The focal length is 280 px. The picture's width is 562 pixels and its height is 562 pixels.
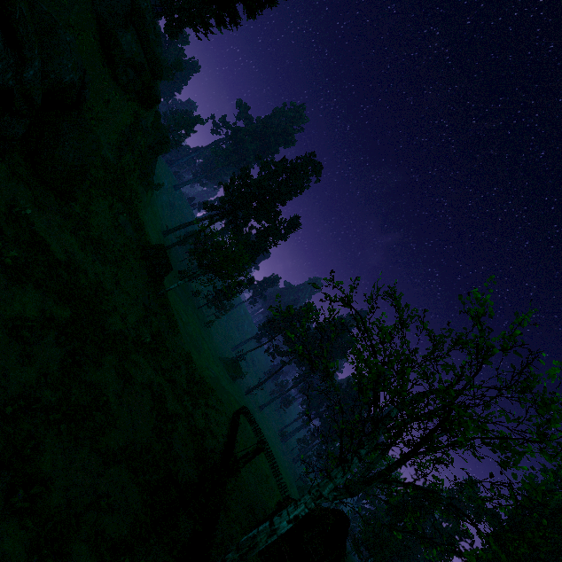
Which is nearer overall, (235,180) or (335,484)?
(335,484)

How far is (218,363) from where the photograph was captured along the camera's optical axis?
204 ft

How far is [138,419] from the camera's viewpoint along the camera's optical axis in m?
13.7

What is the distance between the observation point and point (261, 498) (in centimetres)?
3790

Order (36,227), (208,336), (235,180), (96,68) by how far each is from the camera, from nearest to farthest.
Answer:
(36,227), (96,68), (235,180), (208,336)

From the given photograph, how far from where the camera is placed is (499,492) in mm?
10672

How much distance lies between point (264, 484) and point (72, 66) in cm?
4933

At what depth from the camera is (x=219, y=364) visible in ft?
206

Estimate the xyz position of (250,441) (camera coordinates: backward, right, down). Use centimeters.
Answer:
(-4113, -446, 2316)

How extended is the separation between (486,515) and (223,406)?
77.5m

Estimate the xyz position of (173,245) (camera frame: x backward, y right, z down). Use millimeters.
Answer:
(-55118, -20988, -6804)

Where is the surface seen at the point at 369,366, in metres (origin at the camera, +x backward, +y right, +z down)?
(-8.28, 2.57, 2.50)

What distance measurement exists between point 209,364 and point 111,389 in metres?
35.6

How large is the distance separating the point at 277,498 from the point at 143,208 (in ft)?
149

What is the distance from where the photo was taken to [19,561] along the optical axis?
262 inches

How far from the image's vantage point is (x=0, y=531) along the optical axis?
6.64 meters

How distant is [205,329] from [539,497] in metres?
69.9

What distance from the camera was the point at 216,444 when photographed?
82.2 feet

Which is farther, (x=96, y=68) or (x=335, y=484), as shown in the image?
(x=96, y=68)

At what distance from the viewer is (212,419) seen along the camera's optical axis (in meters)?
27.6

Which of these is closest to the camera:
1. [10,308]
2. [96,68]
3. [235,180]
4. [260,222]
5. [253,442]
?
[10,308]

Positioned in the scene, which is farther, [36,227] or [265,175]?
[265,175]

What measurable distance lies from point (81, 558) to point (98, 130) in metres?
26.3
